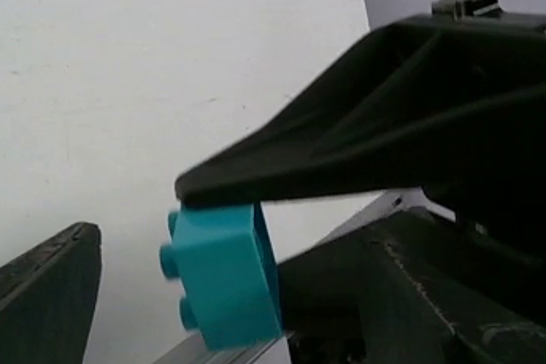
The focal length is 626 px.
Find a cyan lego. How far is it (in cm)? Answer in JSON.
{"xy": [224, 272], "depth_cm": 14.0}
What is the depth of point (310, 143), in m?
0.153
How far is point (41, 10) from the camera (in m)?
0.361
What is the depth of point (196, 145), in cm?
46.6
